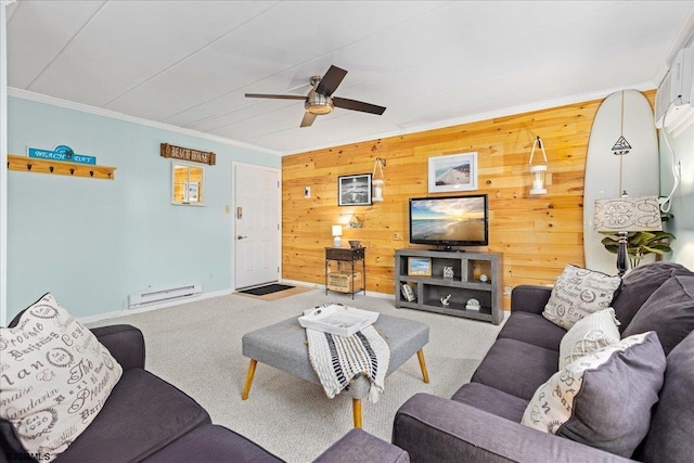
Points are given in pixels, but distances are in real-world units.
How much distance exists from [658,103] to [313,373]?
3.49m

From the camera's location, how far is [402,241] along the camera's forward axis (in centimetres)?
470

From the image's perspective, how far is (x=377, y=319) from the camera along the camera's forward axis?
7.49ft

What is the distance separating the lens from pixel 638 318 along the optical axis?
1.41 meters

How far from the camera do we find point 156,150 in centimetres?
430

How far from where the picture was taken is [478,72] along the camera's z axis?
291 cm

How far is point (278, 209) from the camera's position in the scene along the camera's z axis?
6027 millimetres

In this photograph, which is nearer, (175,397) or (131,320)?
(175,397)

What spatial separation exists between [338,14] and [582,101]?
278cm

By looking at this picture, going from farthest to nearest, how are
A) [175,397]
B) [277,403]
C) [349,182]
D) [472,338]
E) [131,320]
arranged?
1. [349,182]
2. [131,320]
3. [472,338]
4. [277,403]
5. [175,397]

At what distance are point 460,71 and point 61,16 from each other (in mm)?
2894

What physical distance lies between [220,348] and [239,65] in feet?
7.87

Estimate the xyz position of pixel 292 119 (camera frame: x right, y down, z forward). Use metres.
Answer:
(-0.68, -1.39, 4.17)

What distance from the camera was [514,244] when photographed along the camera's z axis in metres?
3.86

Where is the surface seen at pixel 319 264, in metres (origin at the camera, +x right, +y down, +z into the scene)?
(-0.46, 0.54, 5.57)

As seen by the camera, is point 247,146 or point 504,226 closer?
point 504,226

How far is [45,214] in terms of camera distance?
3426 millimetres

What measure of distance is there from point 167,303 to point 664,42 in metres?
5.54

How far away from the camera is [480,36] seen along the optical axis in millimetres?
2365

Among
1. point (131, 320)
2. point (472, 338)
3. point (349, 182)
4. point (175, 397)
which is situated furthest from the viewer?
point (349, 182)

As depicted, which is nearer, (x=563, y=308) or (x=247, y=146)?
(x=563, y=308)

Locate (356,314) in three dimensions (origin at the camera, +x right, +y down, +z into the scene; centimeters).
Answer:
(6, 57, 229)

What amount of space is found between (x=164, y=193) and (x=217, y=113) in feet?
4.28
